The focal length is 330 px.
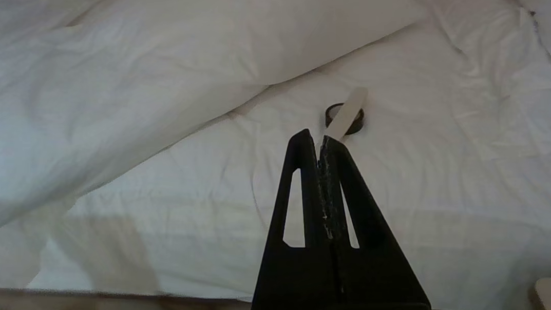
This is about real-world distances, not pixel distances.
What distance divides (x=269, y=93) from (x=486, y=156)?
1.046 feet

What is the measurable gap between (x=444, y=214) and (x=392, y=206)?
0.213 feet

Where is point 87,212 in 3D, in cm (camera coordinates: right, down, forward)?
(-25.2, 7.7, 46.0)

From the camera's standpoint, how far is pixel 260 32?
0.472 meters

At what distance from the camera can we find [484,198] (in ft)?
1.298

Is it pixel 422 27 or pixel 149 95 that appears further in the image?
pixel 422 27

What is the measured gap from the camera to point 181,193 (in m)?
0.436

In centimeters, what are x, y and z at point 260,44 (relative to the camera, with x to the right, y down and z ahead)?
(-2.1, -15.5, 47.2)

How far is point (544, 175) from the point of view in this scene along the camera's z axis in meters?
0.405

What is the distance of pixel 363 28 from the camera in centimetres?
57.4

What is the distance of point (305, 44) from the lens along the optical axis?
50.4cm

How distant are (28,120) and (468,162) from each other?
54.2 centimetres

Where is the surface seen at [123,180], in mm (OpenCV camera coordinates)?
(-197, 33, 444)

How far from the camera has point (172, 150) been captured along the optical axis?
0.453 metres

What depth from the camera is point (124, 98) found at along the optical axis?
0.438 meters

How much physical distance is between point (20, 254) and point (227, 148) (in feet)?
1.238

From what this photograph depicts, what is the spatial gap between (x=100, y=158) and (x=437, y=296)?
50.2 centimetres

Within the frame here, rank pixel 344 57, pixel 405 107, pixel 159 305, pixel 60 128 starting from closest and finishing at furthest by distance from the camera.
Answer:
pixel 60 128 < pixel 405 107 < pixel 344 57 < pixel 159 305

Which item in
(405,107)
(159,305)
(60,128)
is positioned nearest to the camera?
(60,128)

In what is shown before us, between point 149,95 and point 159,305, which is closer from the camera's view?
point 149,95

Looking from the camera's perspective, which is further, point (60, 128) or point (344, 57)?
point (344, 57)

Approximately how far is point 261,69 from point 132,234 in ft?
0.954

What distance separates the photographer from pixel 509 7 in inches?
21.44
